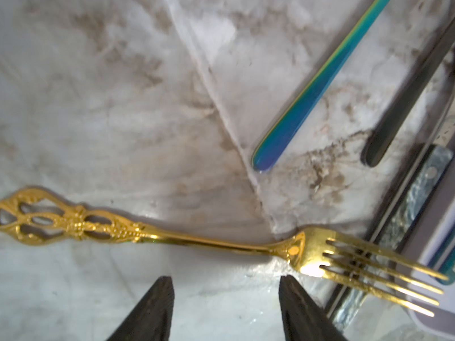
Should the gripper head right in the camera's view if it wants to get sideways closer to the gold fork seen at (325, 253)?
Answer:
yes
Suppose the picture is shown in a mirror. Does the gold fork seen at (325, 253) then appear on the right?
Answer:
no
